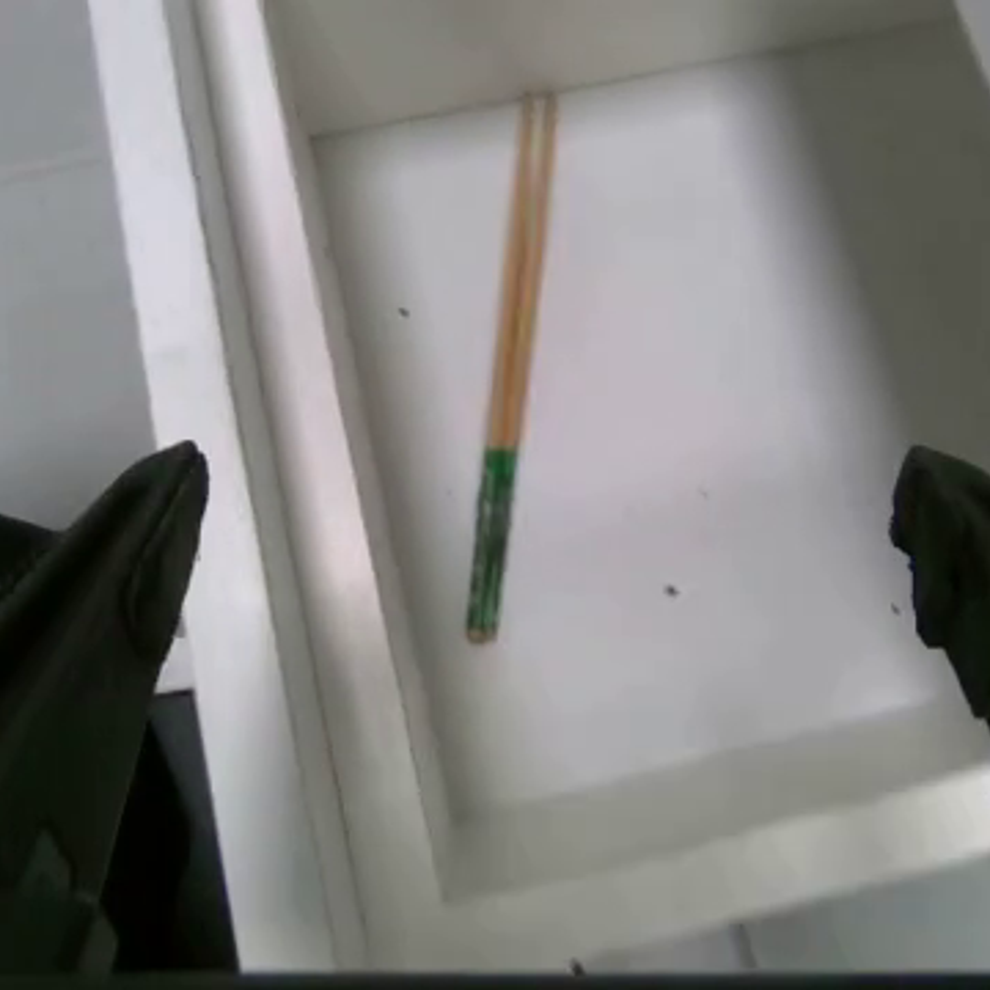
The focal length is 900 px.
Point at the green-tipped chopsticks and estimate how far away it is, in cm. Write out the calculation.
Position in the image: (510, 358)
Endpoints: (482, 642), (541, 96)
Size in the image = sqrt((541 - 482)^2 + (642 - 96)^2) = 549 px
Actual size ≈ 23.6 cm
Distance = focal length * actual size / size in the image = 900 * 23.6 / 549 = 38.7 cm
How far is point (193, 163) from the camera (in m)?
0.20
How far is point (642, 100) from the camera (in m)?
0.39
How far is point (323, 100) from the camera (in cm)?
36.1
